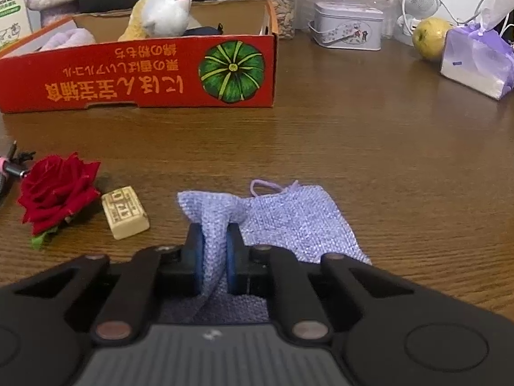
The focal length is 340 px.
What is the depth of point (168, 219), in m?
0.196
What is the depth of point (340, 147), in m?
0.249
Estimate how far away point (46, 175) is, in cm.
18.3
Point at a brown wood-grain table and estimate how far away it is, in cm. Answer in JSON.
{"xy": [415, 152], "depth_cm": 23.5}
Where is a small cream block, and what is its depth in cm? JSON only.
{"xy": [125, 211], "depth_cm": 18.5}
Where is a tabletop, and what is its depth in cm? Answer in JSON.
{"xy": [370, 134], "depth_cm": 26.0}
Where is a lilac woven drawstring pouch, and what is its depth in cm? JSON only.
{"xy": [284, 220], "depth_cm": 16.3}
